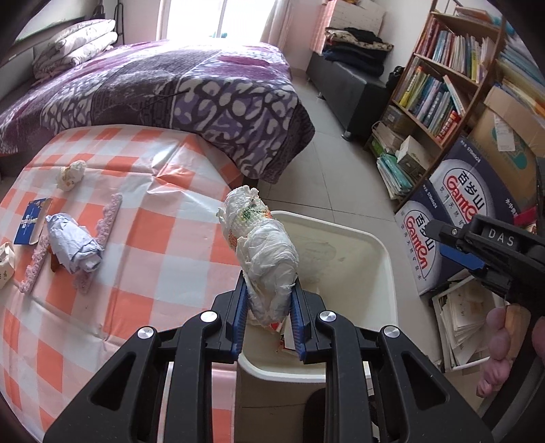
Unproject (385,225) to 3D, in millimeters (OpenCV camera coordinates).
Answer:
(466, -1, 748)

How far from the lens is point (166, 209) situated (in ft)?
0.866

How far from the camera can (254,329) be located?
394 millimetres

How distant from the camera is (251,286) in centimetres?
10.4

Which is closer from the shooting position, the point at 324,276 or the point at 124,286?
the point at 124,286

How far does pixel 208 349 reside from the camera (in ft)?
0.210

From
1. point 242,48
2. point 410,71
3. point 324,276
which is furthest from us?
point 242,48

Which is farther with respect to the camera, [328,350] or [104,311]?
[104,311]

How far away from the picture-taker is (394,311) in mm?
246

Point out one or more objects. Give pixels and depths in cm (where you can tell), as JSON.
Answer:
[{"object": "blue card", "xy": [32, 222]}, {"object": "crumpled white plastic bag", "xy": [266, 252], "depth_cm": 10.2}, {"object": "crumpled paper ball", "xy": [73, 247]}, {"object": "white trash bin", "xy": [382, 273], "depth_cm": 29.8}, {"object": "checkered table", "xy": [164, 252], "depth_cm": 23.1}, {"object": "small tissue wad", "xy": [72, 174]}]

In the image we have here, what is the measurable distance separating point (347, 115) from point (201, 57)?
82.7 centimetres

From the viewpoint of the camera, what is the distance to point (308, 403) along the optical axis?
1.137ft

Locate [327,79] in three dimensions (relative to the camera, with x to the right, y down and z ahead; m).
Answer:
(0.450, -1.114, 1.273)

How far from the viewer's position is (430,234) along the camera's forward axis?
0.147m

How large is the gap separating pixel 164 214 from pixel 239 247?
19.4 cm

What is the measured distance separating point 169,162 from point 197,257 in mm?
188

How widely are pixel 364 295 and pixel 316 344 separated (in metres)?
0.311

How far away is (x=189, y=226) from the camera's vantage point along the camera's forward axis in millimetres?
260
